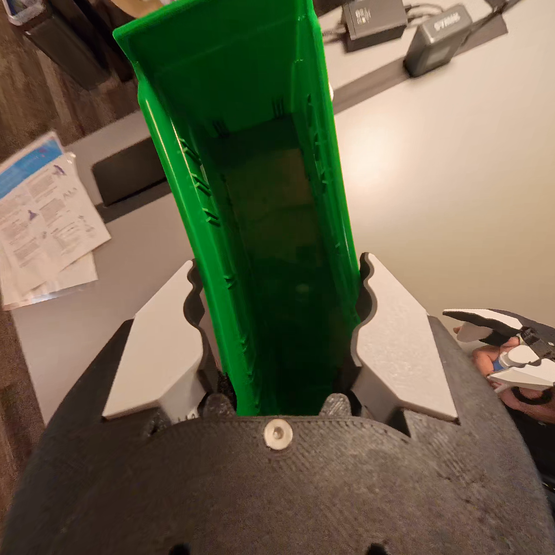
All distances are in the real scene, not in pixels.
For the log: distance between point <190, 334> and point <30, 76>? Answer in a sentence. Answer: The Euclidean distance from point <190, 334> to point <30, 76> measures 258.5 cm.
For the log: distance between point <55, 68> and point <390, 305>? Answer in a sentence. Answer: The Euclidean distance from point <55, 68> to point <390, 305> measures 251.6 cm.
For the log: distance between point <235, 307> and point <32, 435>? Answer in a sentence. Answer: The Euclidean distance from point <235, 307> to point <32, 435> measures 216.4 cm.
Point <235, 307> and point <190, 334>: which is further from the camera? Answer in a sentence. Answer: Comparing point <235, 307> with point <190, 334>, the object at greater depth is point <235, 307>.
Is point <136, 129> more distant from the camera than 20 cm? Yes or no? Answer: Yes
